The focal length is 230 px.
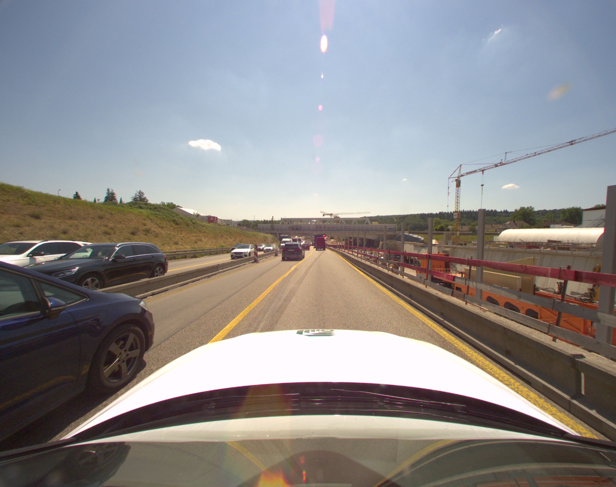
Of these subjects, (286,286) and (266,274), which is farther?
(266,274)

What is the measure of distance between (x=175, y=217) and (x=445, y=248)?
179 ft

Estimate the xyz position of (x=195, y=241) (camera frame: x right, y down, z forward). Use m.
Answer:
(-18.92, -0.19, 37.39)

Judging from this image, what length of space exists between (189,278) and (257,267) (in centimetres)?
531

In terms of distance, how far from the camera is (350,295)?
6.61 m

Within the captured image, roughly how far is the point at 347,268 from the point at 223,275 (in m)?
6.76

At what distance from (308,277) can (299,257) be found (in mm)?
9750

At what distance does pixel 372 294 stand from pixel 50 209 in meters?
28.7

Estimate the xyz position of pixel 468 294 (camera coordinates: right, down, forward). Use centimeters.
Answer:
(359, 120, 530)

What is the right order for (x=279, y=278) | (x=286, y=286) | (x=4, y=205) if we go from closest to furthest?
1. (x=286, y=286)
2. (x=279, y=278)
3. (x=4, y=205)

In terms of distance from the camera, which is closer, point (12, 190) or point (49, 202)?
point (12, 190)

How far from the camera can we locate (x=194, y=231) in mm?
41894

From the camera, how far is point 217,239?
4672 centimetres

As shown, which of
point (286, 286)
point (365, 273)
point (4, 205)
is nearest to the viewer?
point (286, 286)

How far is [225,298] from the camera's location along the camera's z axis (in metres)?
6.41

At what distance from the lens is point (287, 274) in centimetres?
1102

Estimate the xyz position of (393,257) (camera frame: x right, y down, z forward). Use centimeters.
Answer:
(1582, 288, 4486)

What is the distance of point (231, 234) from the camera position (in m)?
56.9

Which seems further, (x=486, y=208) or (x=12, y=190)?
(x=12, y=190)

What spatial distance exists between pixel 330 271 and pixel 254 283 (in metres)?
4.55

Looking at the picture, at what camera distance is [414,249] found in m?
66.0

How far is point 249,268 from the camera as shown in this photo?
14.2m

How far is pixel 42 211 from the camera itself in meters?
18.5
